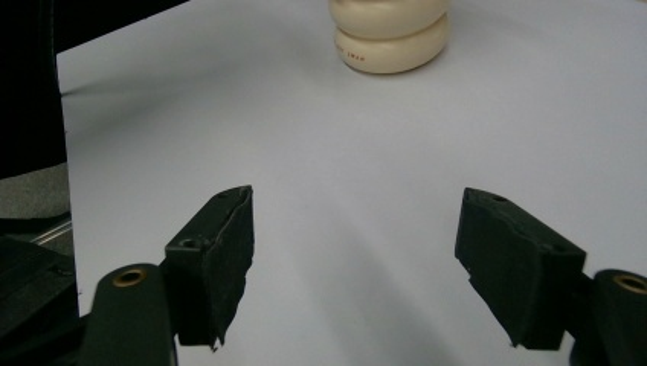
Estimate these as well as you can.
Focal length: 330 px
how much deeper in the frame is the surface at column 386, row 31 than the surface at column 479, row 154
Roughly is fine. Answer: about 35 millimeters
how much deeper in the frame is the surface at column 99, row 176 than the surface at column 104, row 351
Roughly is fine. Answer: about 236 millimeters
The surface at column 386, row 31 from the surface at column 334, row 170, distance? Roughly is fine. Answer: about 116 millimeters
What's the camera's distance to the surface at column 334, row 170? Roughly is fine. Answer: about 235 millimeters
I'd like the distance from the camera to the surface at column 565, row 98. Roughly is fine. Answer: about 235 millimeters
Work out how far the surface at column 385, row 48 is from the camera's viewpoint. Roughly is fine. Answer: about 266 millimeters
